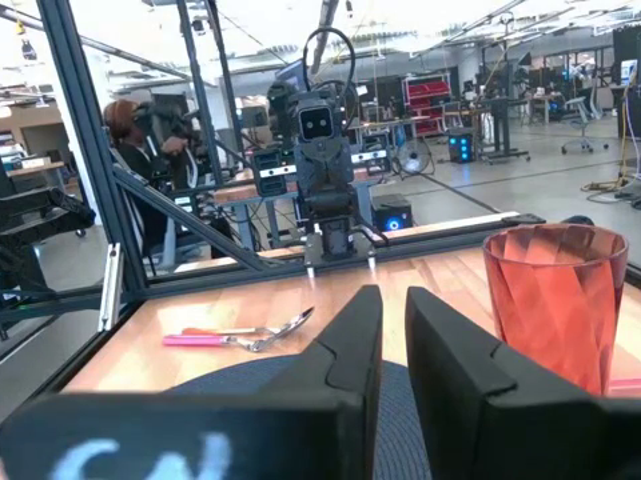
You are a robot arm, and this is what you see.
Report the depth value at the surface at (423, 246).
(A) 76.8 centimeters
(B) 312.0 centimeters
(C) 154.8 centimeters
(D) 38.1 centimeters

A

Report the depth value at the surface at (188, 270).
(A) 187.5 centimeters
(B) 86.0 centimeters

B

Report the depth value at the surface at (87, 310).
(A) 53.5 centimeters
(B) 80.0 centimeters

B

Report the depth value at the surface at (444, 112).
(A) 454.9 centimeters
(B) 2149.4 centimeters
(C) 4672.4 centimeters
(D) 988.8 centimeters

A

